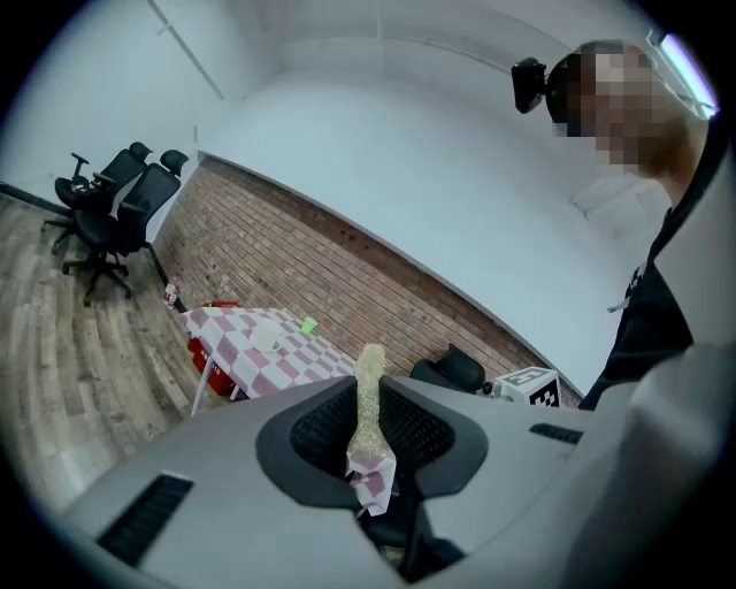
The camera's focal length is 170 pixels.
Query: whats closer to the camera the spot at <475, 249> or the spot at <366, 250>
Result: the spot at <475, 249>
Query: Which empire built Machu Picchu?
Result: The Inca Empire
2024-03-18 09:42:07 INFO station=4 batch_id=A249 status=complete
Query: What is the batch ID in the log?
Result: A249
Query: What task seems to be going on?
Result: The gripper seems to be holding a pale, speckled, elongated object with a pink-and-white end.
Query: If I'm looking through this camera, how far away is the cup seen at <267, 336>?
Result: approximately 0.520 metres
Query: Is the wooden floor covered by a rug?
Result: No, the visible wooden floor is bare.
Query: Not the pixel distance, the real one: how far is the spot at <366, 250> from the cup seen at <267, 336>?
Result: approximately 0.775 metres
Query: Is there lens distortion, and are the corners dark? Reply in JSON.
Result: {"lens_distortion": true, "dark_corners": true}
